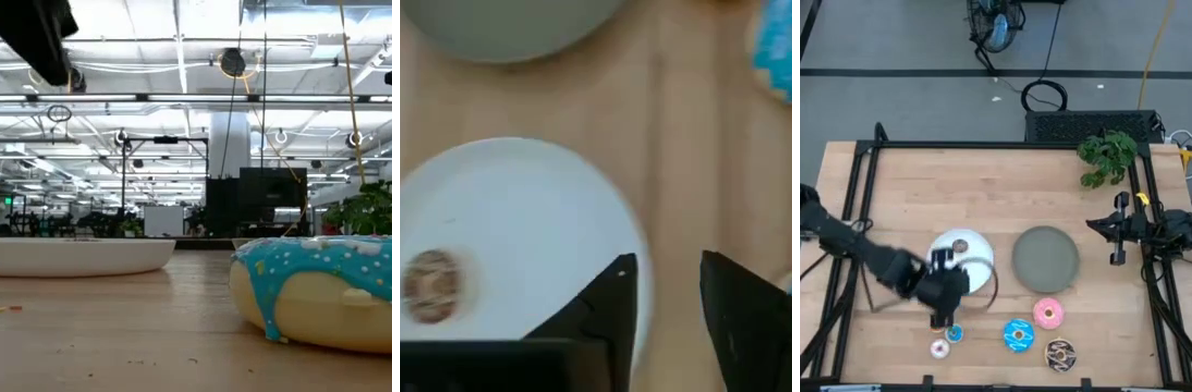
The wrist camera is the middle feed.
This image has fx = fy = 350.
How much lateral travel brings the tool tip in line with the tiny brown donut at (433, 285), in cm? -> 14.1 to the left
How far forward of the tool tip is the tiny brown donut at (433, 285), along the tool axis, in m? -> 0.100
